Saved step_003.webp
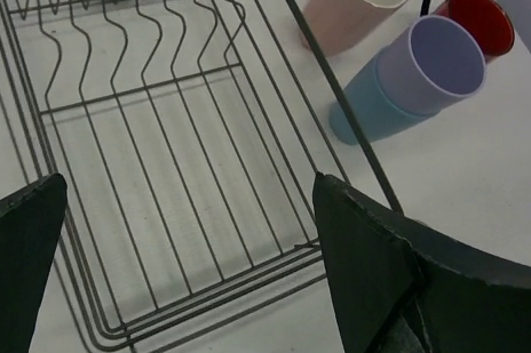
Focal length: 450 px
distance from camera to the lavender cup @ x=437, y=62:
0.41 m.
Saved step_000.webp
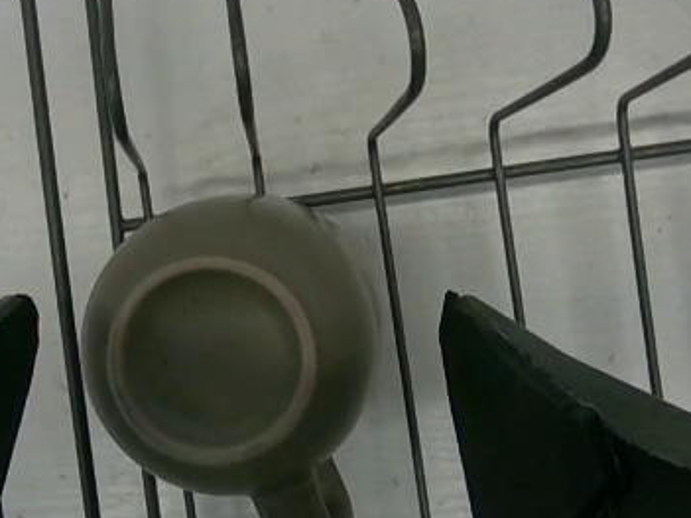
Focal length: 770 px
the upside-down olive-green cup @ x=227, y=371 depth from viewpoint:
0.15 m.
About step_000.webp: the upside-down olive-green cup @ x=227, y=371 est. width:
0.06 m.
